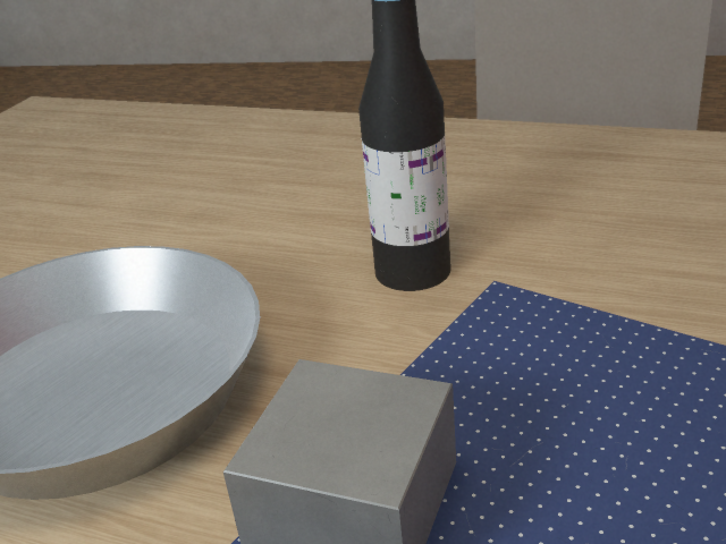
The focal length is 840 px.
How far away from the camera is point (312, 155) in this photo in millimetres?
878

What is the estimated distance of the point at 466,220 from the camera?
2.393 feet

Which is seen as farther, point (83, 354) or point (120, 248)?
point (120, 248)

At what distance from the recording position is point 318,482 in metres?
0.401

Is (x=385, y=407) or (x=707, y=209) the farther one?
(x=707, y=209)

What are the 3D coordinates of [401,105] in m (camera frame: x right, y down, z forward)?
(0.026, -0.112, 0.568)

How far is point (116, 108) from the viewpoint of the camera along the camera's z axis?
1060mm

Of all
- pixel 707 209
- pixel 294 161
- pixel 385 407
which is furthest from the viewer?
pixel 294 161

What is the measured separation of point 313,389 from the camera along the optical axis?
1.509 ft

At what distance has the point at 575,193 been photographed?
0.754 metres

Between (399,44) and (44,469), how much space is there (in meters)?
0.339

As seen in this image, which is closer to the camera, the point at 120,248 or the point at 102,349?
the point at 102,349

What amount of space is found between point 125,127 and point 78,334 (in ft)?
1.433

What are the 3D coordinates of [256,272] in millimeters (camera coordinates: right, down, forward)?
(-86, 0, 688)

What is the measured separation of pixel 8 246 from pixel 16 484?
358mm

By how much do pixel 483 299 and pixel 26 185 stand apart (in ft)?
1.712

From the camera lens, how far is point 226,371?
0.573 meters

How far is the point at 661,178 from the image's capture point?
0.762m

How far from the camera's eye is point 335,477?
1.320 feet

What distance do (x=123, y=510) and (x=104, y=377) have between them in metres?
0.125

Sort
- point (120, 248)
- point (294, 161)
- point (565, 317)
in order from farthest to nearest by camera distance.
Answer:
point (294, 161) → point (120, 248) → point (565, 317)

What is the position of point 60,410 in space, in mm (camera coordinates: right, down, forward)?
(-198, 91, 553)

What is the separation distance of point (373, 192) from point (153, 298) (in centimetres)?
18.8
